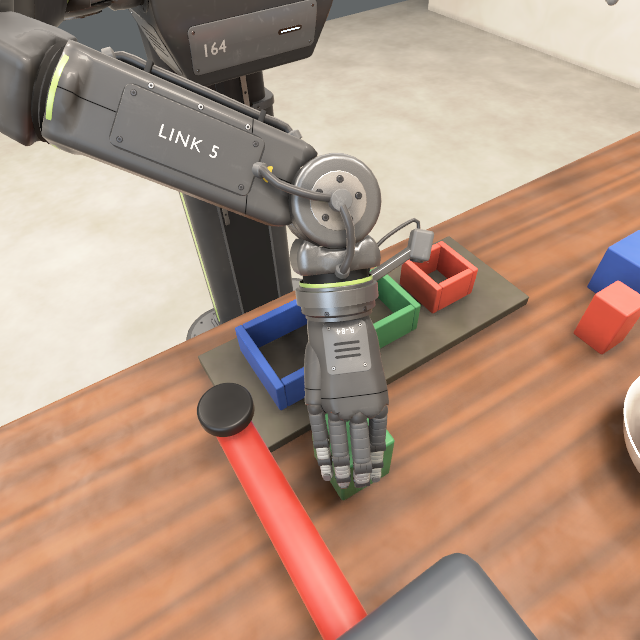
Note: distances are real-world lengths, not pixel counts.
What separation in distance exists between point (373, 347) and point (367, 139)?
2.415 meters

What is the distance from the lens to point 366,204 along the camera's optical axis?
337 millimetres

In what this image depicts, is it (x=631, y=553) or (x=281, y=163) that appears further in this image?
(x=631, y=553)

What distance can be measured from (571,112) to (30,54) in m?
3.051

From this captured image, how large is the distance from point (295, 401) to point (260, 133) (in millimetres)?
306

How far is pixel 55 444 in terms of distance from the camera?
539 millimetres

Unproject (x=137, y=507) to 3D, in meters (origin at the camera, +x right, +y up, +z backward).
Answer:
(-0.189, -0.194, -0.488)

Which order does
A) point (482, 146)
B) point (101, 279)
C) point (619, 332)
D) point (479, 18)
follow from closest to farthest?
point (619, 332) < point (101, 279) < point (482, 146) < point (479, 18)

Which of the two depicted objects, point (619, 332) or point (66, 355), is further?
point (66, 355)

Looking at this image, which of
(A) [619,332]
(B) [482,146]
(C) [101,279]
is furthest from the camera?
(B) [482,146]

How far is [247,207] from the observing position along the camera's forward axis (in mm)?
330

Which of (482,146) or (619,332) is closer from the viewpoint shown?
(619,332)

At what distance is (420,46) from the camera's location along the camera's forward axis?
3.407 metres

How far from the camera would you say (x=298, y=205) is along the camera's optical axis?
32.8 centimetres

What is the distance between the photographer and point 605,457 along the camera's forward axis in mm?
505

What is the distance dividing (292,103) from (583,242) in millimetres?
2524

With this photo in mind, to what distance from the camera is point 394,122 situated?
8.767ft

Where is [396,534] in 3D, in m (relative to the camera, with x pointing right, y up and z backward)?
(0.075, -0.210, -0.462)

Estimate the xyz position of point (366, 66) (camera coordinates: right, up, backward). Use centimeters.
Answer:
(31.6, 172.1, -320.7)

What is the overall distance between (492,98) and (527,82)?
1.095 ft

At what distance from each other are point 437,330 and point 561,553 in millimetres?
274

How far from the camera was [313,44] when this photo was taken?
2.363 feet

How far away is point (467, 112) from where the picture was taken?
107.02 inches
